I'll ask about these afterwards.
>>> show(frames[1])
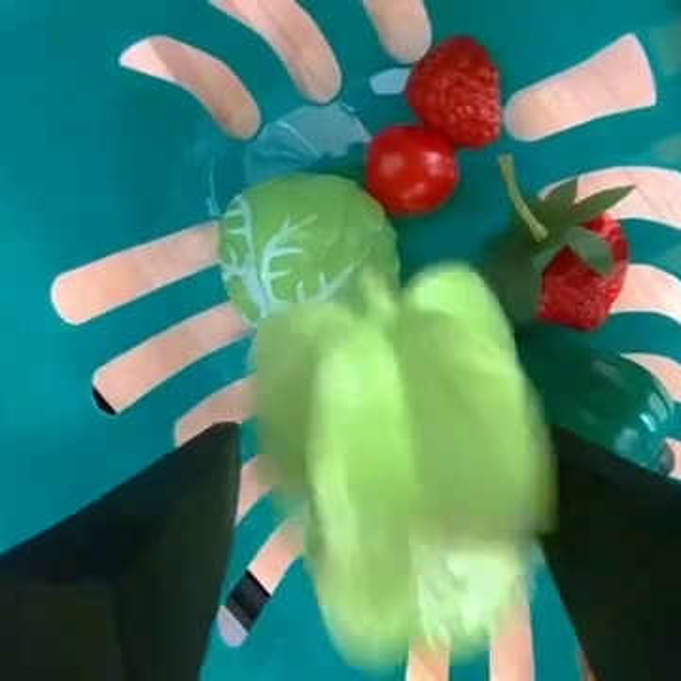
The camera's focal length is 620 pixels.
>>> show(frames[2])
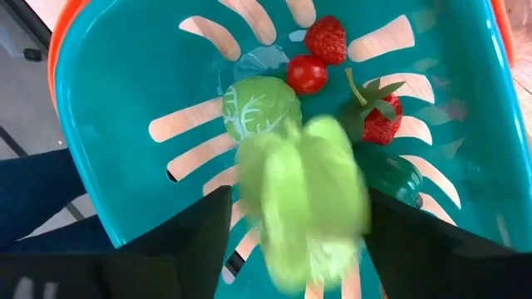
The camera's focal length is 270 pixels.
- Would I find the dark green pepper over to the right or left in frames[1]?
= right
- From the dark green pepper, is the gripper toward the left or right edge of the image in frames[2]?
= left
